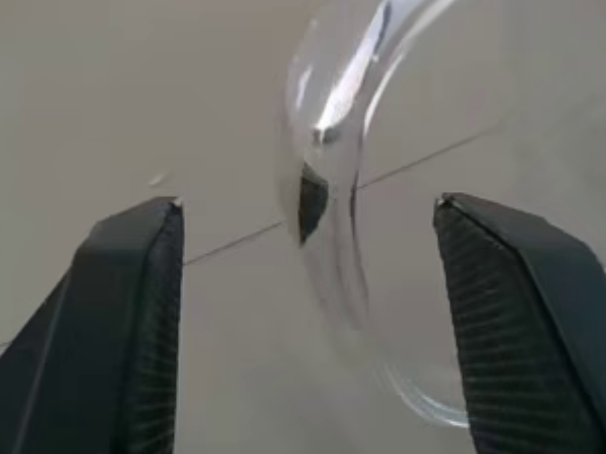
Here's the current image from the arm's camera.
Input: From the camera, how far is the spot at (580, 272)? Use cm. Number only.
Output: 7.7
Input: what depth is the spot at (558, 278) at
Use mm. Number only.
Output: 76
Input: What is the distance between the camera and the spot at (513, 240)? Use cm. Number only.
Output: 8.2
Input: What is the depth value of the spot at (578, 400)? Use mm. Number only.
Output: 65
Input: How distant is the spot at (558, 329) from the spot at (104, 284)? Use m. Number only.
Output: 0.040
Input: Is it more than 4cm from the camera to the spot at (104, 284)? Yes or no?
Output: yes
